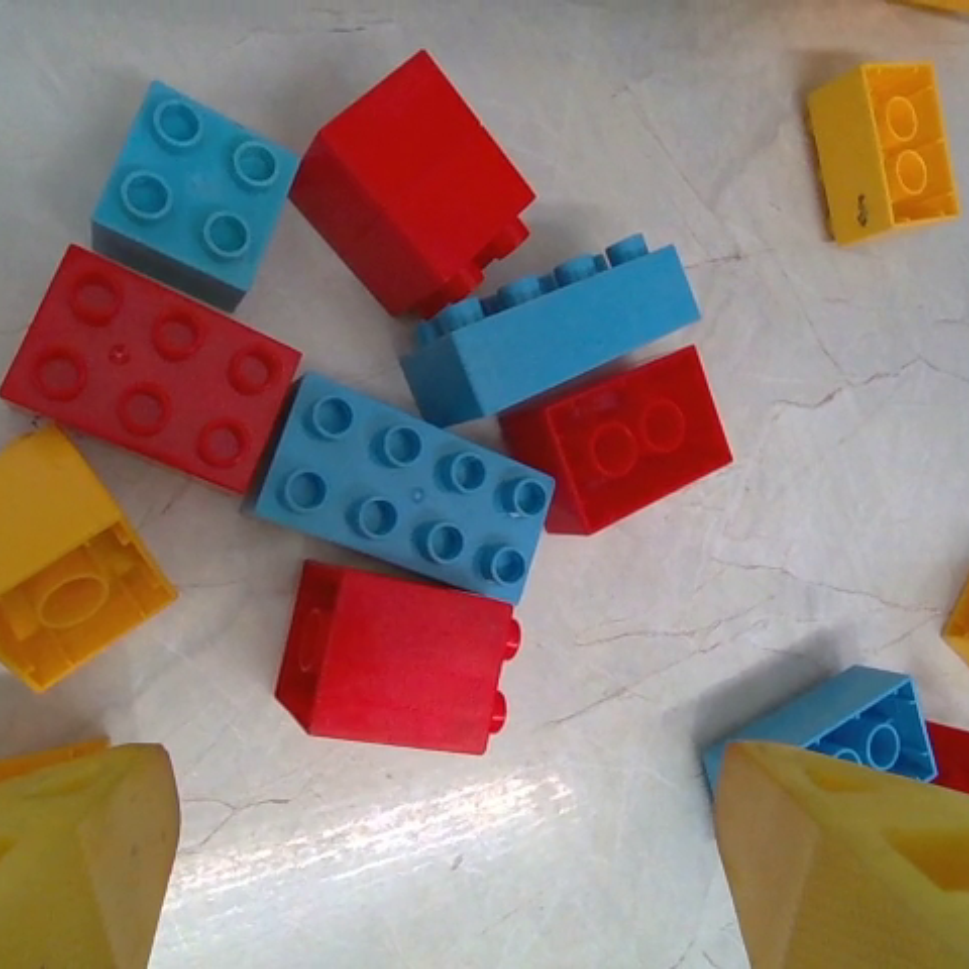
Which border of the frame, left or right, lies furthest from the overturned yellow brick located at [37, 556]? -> Right.
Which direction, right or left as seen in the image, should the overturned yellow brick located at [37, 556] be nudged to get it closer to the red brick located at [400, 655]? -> Right.
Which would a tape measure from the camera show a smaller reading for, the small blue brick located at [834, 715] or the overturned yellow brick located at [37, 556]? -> The overturned yellow brick.
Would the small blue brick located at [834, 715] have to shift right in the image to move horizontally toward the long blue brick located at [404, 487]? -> No.
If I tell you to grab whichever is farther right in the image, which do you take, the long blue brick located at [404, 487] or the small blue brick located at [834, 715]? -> The small blue brick.
